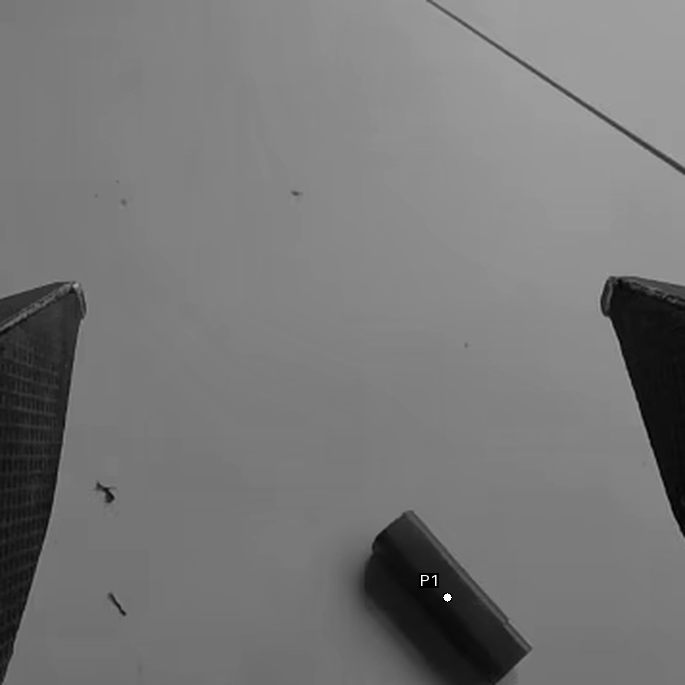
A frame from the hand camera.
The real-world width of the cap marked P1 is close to 1 centimetre.
